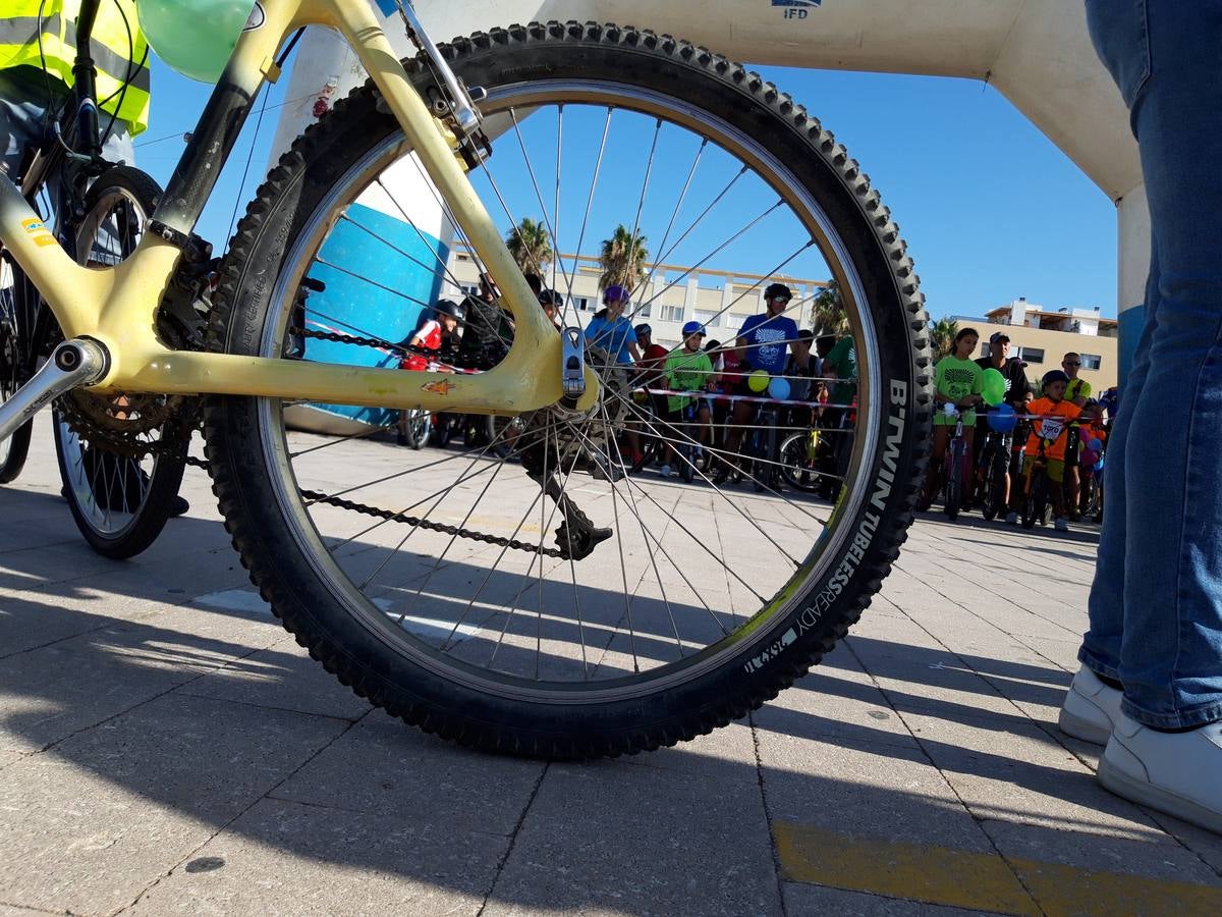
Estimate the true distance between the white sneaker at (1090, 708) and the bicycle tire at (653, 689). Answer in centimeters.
approximately 52.2 cm

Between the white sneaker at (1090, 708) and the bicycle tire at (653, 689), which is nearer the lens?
the bicycle tire

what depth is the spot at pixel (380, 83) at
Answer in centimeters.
approximately 110.9 cm

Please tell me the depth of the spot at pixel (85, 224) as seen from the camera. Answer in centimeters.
approximately 155.7 cm

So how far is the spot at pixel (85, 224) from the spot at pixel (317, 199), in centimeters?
approximately 59.8 cm

